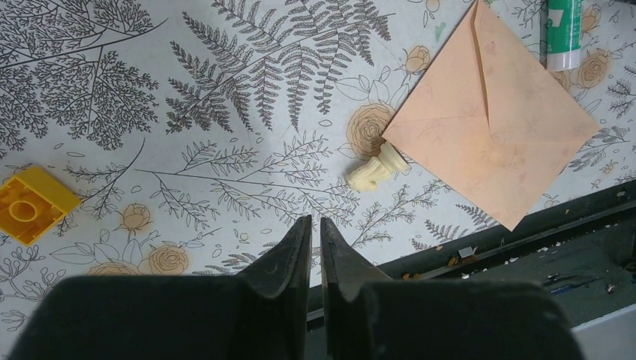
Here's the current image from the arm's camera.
Which way is the envelope, left or right of the gripper jaws? right
Test item: indicate whether the yellow block is located left or right of the gripper. left
Distance of the glue stick from the gripper fingertips in mm? Roughly is fine. 225 millimetres
tcp to the yellow block along the approach axis, how far
I need it in mm. Roughly is fine. 28 millimetres
After going 50 millimetres forward, am I still short of the envelope? Reply YES or NO. YES
